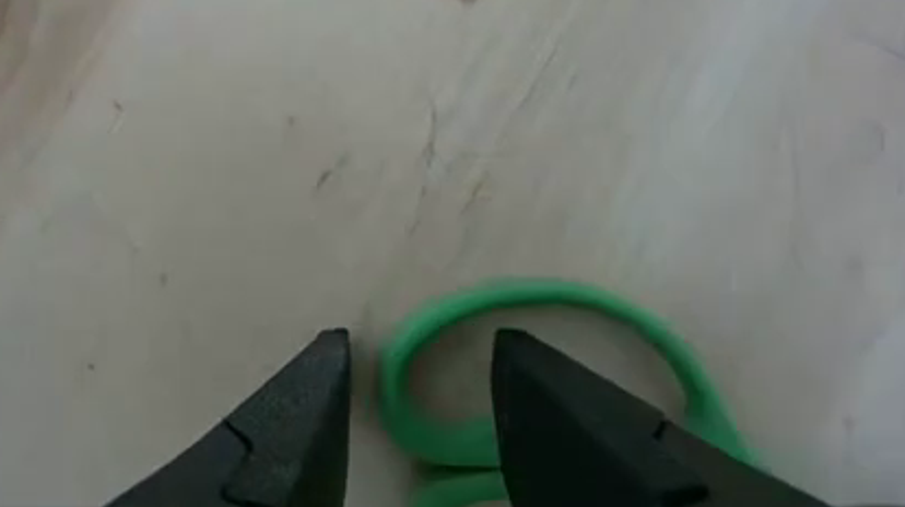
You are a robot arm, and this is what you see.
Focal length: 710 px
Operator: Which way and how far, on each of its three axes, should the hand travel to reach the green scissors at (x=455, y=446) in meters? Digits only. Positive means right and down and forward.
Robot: +0.005, +0.012, -0.005
